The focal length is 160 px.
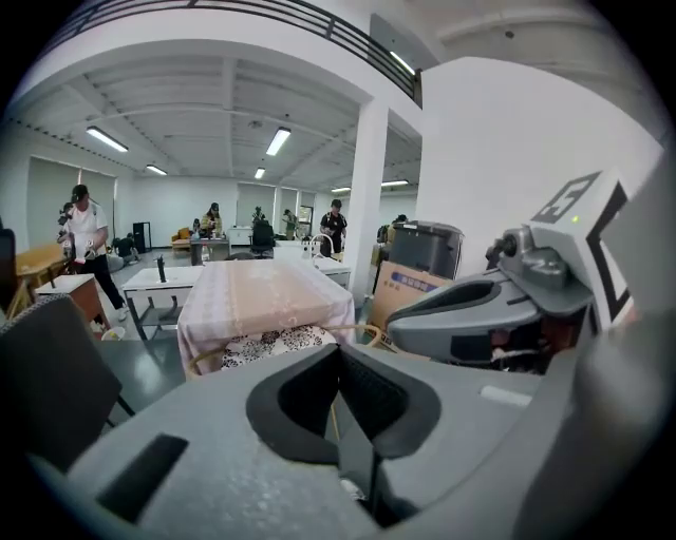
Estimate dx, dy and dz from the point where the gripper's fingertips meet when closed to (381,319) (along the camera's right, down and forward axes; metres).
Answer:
(0.365, 0.397, 1.195)

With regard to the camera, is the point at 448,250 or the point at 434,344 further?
the point at 448,250

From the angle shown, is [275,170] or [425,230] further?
[275,170]

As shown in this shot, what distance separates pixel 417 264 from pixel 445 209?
3.302ft

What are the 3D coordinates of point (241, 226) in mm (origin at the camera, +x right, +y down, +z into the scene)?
(-3180, -1335, 4695)

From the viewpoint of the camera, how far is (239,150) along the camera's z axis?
2838mm

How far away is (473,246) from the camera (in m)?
1.43

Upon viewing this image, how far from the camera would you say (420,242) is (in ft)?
3.98

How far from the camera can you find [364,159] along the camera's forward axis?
4.654ft

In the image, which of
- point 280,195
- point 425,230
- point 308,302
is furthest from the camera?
point 280,195

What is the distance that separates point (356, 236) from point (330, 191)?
428.9 centimetres

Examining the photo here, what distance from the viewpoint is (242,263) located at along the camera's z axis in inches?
34.19

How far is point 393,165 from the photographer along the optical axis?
3433 mm

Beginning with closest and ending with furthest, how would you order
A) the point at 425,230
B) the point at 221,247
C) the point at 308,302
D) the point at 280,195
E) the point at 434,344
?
1. the point at 434,344
2. the point at 308,302
3. the point at 425,230
4. the point at 221,247
5. the point at 280,195

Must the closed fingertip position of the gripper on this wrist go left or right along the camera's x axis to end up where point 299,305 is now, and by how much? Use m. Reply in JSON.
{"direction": "left", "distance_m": 0.144}

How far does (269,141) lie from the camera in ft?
8.60

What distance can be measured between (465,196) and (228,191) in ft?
19.67

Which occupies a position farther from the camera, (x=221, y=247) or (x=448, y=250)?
(x=221, y=247)

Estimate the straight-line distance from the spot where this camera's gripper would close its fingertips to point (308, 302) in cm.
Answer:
48.2

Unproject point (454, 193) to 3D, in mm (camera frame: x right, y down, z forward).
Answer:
(1357, -857, 1524)

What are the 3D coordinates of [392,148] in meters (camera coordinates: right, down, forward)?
(1.087, -2.390, 2.684)

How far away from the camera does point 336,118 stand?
1.94 metres

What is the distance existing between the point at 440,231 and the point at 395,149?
2.70 metres

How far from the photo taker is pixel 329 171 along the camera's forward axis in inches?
169.53

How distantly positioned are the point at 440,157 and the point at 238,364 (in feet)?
8.55

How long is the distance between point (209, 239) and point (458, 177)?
415.1cm

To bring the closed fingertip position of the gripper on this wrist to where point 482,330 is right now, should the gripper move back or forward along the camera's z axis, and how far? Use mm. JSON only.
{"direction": "back", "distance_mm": 46}
